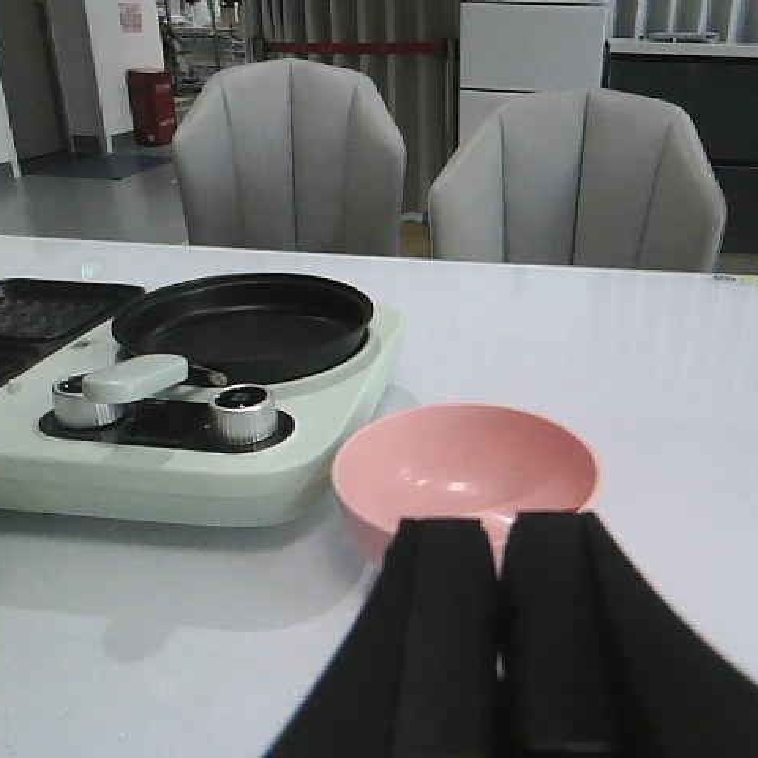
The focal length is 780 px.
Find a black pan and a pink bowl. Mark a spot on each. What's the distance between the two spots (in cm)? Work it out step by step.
Black pan: pixel (240, 327), depth ≈ 55.4 cm
Pink bowl: pixel (458, 458), depth ≈ 43.9 cm
Offset across the image ≈ 17.7 cm
Depth offset = 55.4 - 43.9 = 11.5 cm
Straight-line distance = √(offset across the image² + depth offset²) = √(17.7² + 11.5²) = 21.1 cm
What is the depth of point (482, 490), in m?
0.44
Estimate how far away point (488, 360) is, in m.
0.65
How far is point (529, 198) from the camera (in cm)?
134.1
